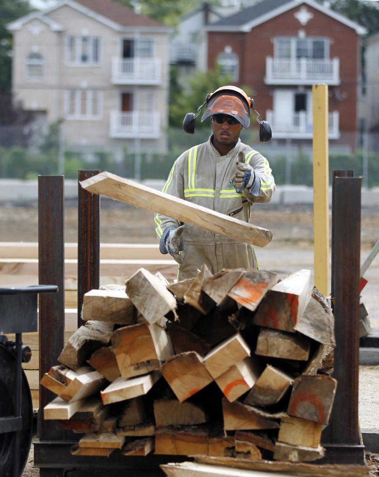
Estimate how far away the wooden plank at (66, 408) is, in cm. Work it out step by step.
Endpoints: (43, 408), (80, 408)
Physical span: about 16.1 cm
Span in the image = 80 - 43 = 37 px
Focal length: about 1360 px
Distance = focal length * physical span / span in the image = 1360 * 16.1 / 37 = 591.8 cm
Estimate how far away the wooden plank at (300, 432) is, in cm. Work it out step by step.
Endpoints: (279, 428), (321, 435)
Physical span: about 18.4 cm
Span in the image = sqrt((321 - 279)^2 + (435 - 428)^2) = 43 px
Distance = focal length * physical span / span in the image = 1360 * 18.4 / 43 = 582.0 cm
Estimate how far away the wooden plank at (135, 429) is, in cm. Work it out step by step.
Endpoints: (116, 431), (155, 429)
Physical span: about 17.8 cm
Span in the image = sqrt((155 - 116)^2 + (431 - 429)^2) = 39 px
Distance = focal length * physical span / span in the image = 1360 * 17.8 / 39 = 620.7 cm
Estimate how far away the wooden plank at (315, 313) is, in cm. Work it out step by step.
Endpoints: (315, 288), (296, 330)
Physical span: about 20.8 cm
Span in the image = sqrt((315 - 296)^2 + (330 - 288)^2) = 46 px
Distance = focal length * physical span / span in the image = 1360 * 20.8 / 46 = 615.0 cm
